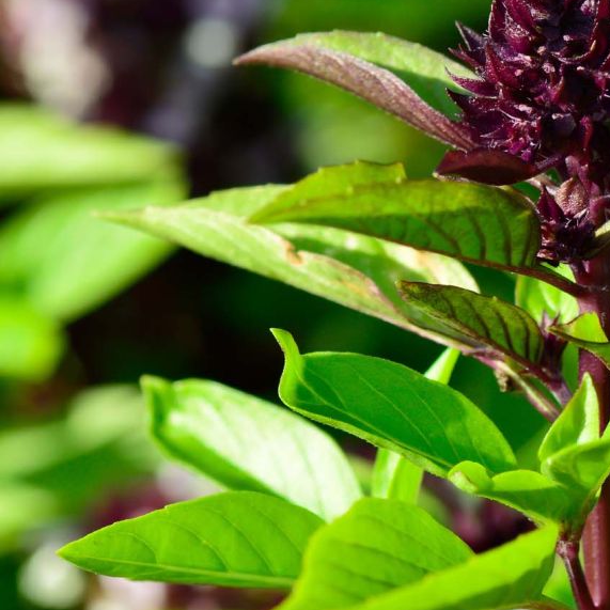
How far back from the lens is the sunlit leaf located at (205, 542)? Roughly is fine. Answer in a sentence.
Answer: In camera coordinates, the sunlit leaf located at (205, 542) has a depth of 0.22 meters.
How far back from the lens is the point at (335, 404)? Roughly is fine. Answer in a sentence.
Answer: In camera coordinates, the point at (335, 404) has a depth of 0.22 meters.
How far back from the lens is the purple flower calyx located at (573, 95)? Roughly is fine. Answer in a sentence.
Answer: In camera coordinates, the purple flower calyx located at (573, 95) has a depth of 0.22 meters.
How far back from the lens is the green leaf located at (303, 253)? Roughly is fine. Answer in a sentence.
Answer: In camera coordinates, the green leaf located at (303, 253) has a depth of 0.24 meters.
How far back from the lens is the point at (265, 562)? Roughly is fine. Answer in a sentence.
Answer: In camera coordinates, the point at (265, 562) has a depth of 0.23 meters.
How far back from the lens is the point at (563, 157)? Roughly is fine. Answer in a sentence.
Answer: In camera coordinates, the point at (563, 157) has a depth of 0.23 meters.
